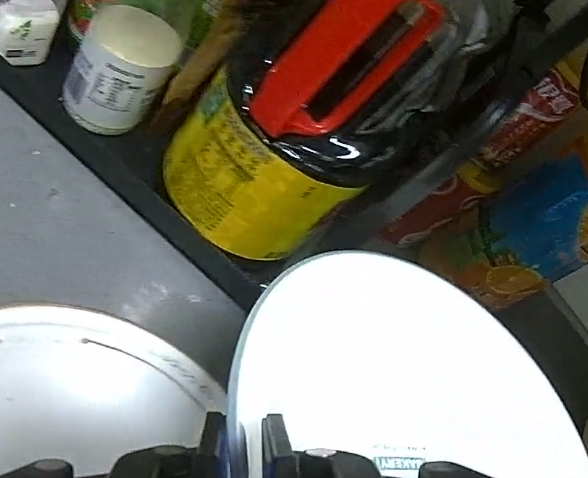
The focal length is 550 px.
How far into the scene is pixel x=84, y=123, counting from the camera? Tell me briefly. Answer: Roughly 11.7 inches from the viewpoint.
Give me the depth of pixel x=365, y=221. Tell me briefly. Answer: It's 9.5 inches away.
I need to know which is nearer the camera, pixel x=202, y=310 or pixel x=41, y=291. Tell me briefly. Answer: Pixel x=41, y=291 is in front.
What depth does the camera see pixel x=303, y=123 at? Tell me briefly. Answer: It's roughly 9.7 inches from the lens.
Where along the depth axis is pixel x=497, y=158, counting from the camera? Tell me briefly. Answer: Pixel x=497, y=158 sits about 13.9 inches away.
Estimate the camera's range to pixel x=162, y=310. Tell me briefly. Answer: 11.4 inches.
